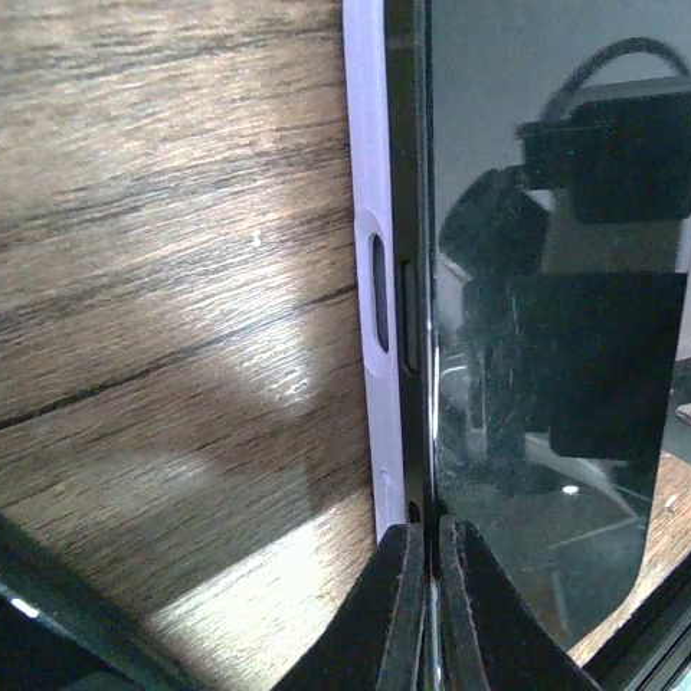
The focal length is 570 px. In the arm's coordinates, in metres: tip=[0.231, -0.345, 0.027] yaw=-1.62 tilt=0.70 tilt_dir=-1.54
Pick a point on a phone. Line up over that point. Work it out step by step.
Phone: pixel (529, 133)
Spot straight below the gripper: (373, 507)
Error right in the picture: about 0.022 m
Error up in the picture: about 0.066 m
Picture right, in the arm's axes = (cos(yaw), sin(yaw)) = (cos(-1.62), sin(-1.62)) = (-0.049, -0.999)
Picture up, in the arm's axes = (-sin(yaw), cos(yaw)) = (0.999, -0.049)
Move = error right * picture right + error up * picture up = 0.022 * (-0.049, -0.999) + 0.066 * (0.999, -0.049) = (0.065, -0.025) m
New position = tip + move = (0.231, -0.345) + (0.065, -0.025) = (0.296, -0.370) m
Distance to move = sqrt(0.065^2 + (-0.025)^2) = 0.070 m
Lined up to begin with (within 0.02 m)? 0.070 >= 0.02, so no
